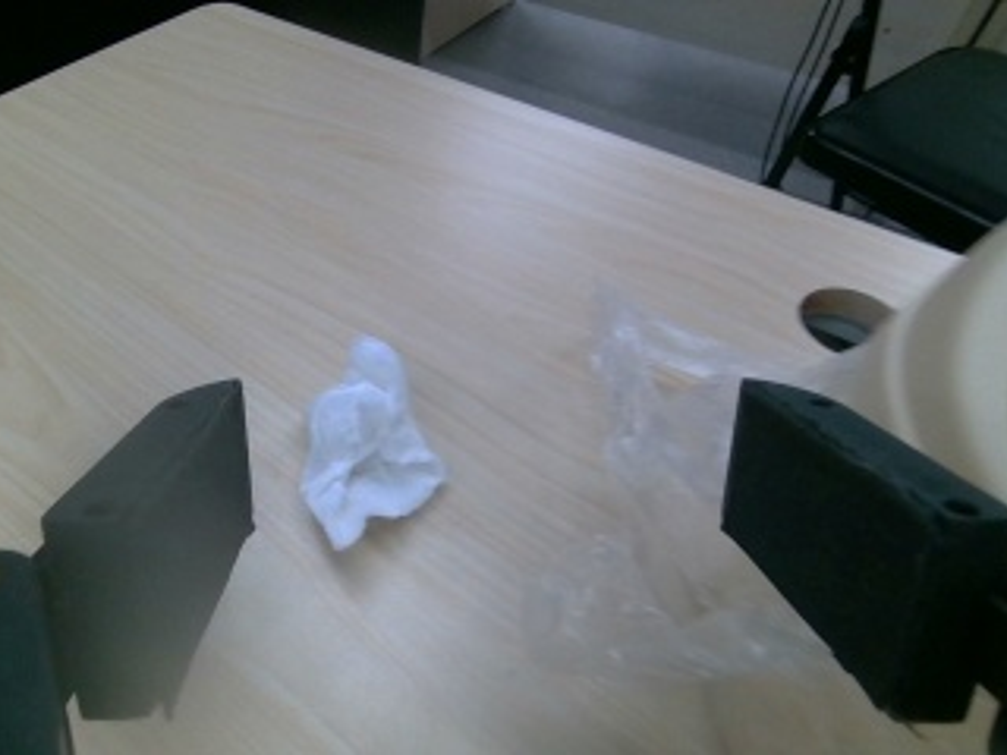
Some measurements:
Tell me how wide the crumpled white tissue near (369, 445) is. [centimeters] About 4.7 centimeters.
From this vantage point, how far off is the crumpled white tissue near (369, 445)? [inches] About 10.6 inches.
